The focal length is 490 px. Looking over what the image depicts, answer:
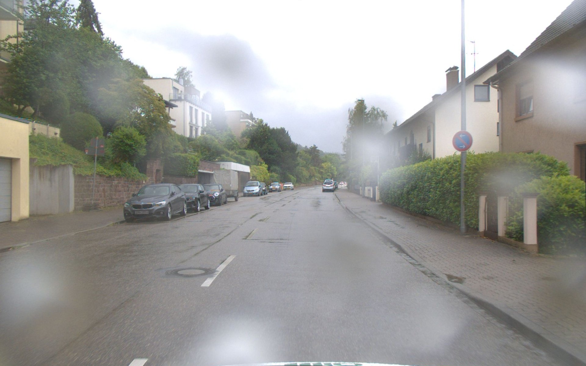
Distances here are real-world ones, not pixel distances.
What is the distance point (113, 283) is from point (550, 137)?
1725 centimetres

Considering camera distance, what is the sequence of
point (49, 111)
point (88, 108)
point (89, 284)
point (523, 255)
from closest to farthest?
point (89, 284)
point (523, 255)
point (49, 111)
point (88, 108)

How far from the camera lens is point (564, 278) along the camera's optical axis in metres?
7.50

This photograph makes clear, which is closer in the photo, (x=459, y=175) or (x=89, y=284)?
(x=89, y=284)

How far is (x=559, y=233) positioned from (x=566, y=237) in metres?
0.27

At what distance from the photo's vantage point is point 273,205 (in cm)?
2905

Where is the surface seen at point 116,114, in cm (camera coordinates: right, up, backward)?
(-1301, 448, -3541)

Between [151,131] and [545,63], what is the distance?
26.3 meters

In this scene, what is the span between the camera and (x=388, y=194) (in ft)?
93.2

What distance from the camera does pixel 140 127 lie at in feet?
115

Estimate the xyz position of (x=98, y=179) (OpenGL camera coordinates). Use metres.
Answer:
(-10.49, 0.01, -25.89)

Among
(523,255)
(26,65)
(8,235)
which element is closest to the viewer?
(523,255)

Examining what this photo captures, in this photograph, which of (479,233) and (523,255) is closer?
(523,255)

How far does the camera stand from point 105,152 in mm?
24365

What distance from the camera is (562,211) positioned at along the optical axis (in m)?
10.7

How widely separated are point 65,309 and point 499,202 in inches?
414

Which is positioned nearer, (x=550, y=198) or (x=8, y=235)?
(x=550, y=198)

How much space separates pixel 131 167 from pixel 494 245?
2567cm

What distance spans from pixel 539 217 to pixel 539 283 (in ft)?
12.4

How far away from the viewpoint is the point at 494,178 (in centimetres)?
1308

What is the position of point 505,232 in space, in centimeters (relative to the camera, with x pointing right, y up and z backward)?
(508, -121, -1203)

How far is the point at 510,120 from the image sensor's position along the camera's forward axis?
22.7 metres

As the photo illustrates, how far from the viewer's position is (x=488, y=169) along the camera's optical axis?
44.5ft
